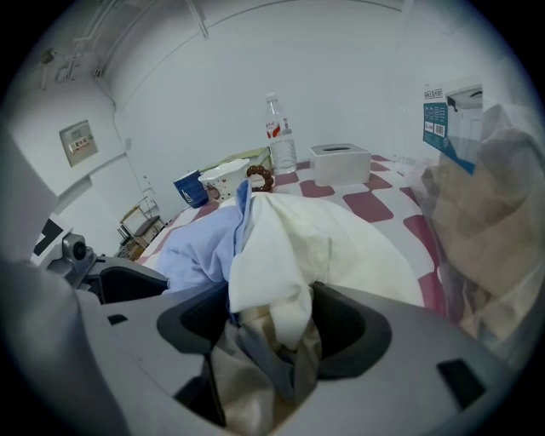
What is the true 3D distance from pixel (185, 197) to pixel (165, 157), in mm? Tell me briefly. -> Pixel (165, 157) lies at a distance from pixel (185, 197) of about 1601 millimetres.
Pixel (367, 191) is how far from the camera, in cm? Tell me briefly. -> Pixel (367, 191) has a depth from the camera of 21.8 centimetres.
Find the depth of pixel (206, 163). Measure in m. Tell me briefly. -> Pixel (206, 163) lies at roughly 1.263 metres from the camera.
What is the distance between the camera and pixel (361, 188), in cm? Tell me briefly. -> Seen from the camera, pixel (361, 188) lies at a depth of 22.8 centimetres.
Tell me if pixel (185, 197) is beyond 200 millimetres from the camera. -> Yep
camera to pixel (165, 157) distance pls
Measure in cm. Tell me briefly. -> The distance between the lens and pixel (165, 157) is 122.7 centimetres.
